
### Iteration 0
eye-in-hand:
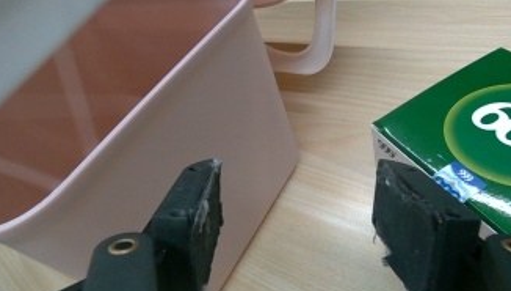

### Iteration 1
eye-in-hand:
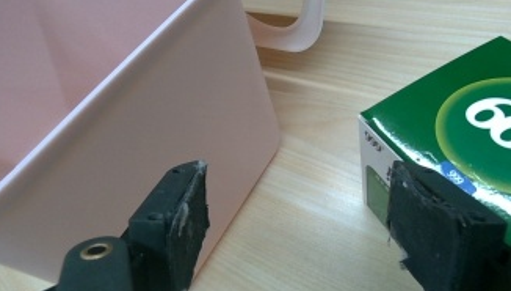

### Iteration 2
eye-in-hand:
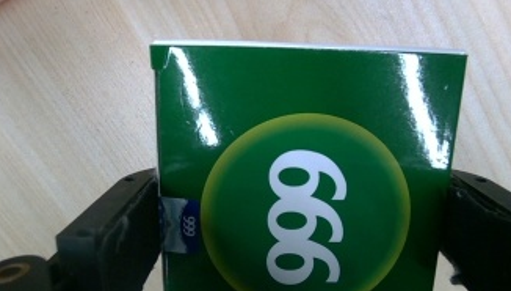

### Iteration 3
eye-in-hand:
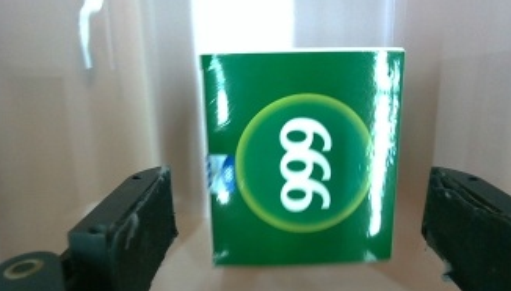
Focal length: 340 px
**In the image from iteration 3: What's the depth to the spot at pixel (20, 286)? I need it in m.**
About 0.058 m

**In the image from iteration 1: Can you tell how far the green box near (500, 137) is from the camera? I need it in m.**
About 0.119 m

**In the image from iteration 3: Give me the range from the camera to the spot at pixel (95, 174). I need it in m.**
About 0.216 m

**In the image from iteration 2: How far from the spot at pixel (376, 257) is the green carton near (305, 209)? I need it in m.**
About 0.021 m

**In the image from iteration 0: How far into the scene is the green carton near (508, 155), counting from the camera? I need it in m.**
About 0.122 m

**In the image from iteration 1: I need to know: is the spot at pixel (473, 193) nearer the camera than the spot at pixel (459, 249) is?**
No

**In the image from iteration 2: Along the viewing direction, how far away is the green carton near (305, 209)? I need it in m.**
About 0.077 m

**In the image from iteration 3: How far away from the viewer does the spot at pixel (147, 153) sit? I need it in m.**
About 0.214 m

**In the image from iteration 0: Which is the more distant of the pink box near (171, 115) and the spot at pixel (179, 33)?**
The spot at pixel (179, 33)

